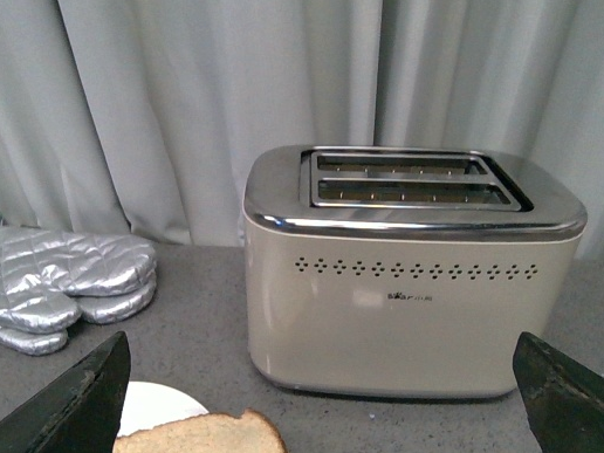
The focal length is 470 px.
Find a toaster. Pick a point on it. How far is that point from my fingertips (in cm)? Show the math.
Where the fingertips would meet: pixel (311, 344), depth ≈ 10.0 cm
Toaster: pixel (403, 266), depth ≈ 32.2 cm
Ahead = object depth − fingertip depth = 32.2 − 10.0 = 22.2 cm
Right of the fingertips ≈ 8.1 cm
Down from the fingertips ≈ -0.4 cm
Total distance = √(ahead² + right² + down²) = √(22.2² + 8.1² + (-0.4)²) = 23.6 cm
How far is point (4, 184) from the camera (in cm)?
60.9
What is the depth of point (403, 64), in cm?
50.3
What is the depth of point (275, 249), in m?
0.327
